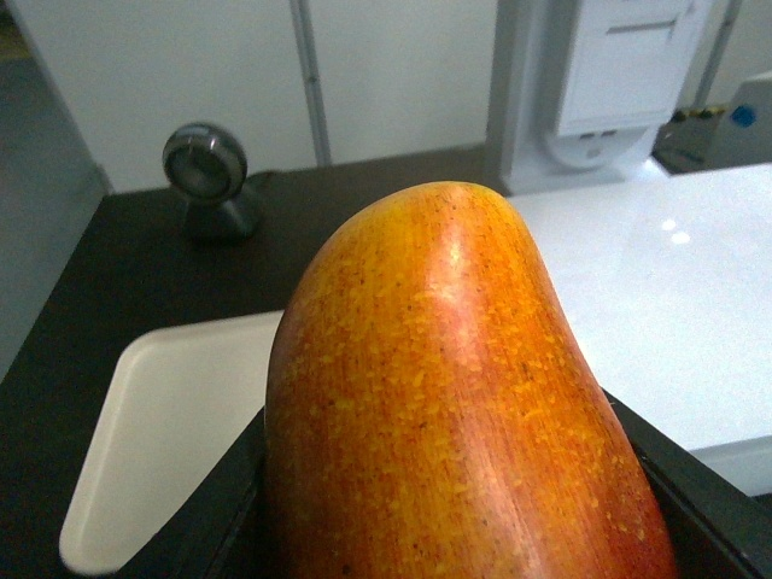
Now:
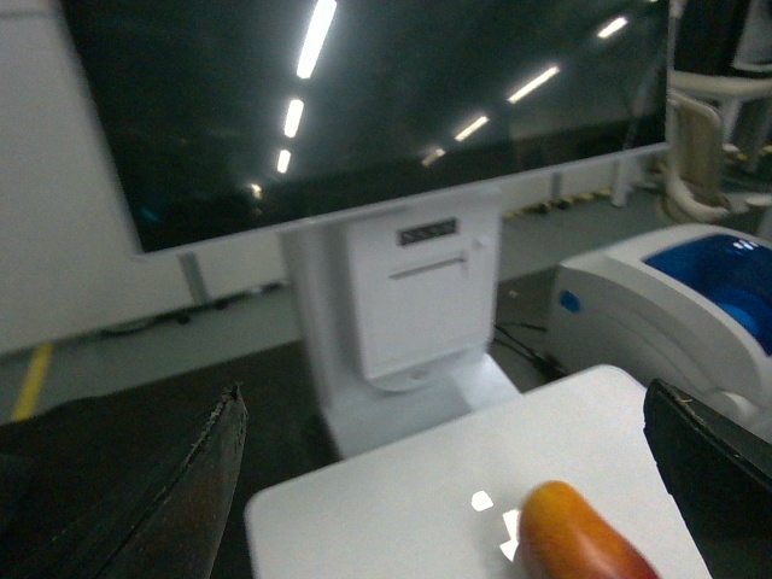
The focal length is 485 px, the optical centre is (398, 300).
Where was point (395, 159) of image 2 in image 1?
out of view
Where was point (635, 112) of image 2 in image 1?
out of view
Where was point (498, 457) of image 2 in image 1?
[667, 210]
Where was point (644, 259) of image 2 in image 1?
out of view
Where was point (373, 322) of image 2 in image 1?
[579, 75]
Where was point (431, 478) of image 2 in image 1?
[606, 214]
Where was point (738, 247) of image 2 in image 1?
out of view
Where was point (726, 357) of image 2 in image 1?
out of view
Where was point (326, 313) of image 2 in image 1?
[536, 66]
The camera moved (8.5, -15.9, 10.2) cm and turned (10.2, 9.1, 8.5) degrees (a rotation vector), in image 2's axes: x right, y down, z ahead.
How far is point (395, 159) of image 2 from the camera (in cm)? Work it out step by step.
Same point in image 1: out of view, so can't triangulate
Depth ≈ 30.3 cm
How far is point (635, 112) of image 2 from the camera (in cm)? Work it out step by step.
Same point in image 1: out of view, so can't triangulate
Depth ≈ 36.3 cm
